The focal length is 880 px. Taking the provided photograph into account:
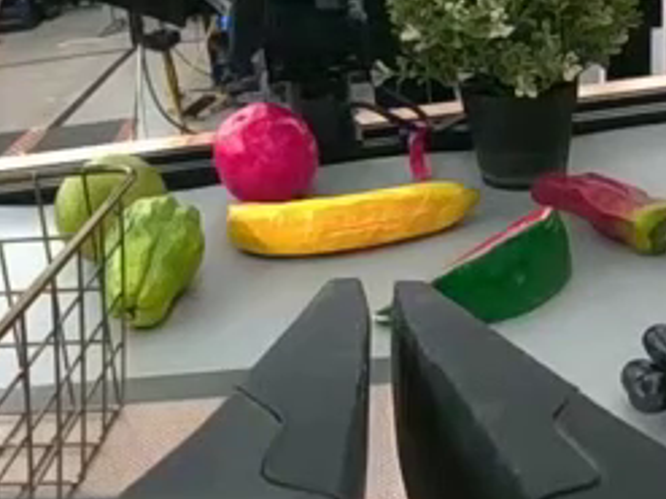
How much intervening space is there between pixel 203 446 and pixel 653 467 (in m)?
0.033

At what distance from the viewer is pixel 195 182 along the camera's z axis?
2.008 ft

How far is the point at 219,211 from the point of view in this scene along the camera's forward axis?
53.8cm

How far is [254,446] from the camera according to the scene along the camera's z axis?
6.7 cm

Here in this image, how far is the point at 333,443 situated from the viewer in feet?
0.219

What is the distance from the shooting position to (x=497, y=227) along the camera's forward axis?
47.4 cm

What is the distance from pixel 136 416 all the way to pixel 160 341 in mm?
53

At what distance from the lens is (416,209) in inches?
18.57

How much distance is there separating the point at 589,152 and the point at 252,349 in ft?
0.857

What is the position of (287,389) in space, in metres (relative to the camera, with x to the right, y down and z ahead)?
(-0.004, 0.012, 0.076)

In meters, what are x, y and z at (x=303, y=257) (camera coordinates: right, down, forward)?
(-0.017, 0.003, 0.476)

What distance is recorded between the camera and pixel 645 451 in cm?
6.7

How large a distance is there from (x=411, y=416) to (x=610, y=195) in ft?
1.292

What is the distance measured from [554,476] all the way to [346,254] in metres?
0.411

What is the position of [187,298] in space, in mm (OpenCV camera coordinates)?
(-75, 24, 451)

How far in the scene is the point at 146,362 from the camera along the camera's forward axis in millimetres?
406

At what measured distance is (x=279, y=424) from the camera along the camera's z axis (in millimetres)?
70
